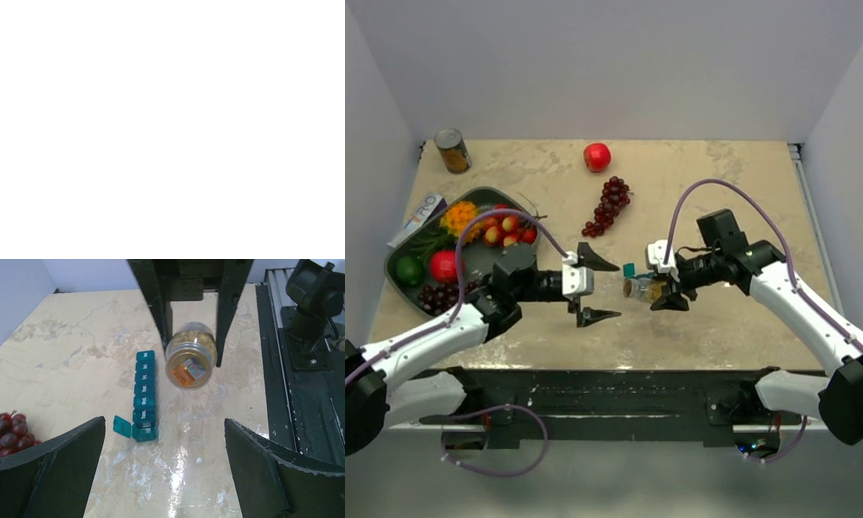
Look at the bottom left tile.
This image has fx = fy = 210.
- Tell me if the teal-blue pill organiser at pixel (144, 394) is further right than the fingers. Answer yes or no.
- no
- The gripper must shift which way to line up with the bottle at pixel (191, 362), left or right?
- right
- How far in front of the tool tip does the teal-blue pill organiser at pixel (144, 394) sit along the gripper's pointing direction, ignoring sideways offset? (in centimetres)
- 17.3 centimetres
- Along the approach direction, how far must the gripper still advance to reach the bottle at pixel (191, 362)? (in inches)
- 2.0 inches
